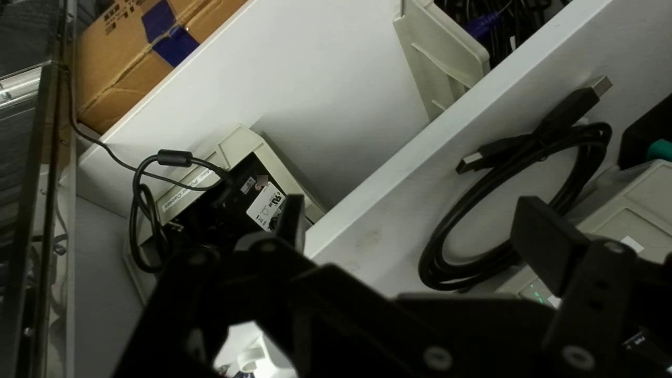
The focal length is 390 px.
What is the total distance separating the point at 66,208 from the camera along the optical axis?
14.57 inches

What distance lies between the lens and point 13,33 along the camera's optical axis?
0.74m

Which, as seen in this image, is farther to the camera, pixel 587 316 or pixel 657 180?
pixel 657 180

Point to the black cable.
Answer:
(451, 222)

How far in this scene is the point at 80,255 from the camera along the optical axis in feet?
1.31

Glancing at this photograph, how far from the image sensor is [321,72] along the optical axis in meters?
0.52

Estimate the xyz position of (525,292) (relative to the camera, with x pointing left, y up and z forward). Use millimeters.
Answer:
(-133, -72, 273)

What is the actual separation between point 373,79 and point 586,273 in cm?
49.9

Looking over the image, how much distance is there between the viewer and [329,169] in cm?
63.0

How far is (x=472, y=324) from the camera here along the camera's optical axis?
8.8 centimetres

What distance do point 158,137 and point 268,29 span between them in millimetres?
188

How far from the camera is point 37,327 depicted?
0.857 ft

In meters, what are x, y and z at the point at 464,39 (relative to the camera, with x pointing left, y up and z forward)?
(-0.131, 0.156, 0.400)

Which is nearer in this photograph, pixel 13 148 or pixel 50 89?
pixel 13 148

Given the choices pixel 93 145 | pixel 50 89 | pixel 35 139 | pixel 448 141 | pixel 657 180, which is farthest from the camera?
pixel 50 89

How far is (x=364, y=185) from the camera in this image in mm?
226

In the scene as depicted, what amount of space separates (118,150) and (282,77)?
21.9cm

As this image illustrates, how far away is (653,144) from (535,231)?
9.15 inches
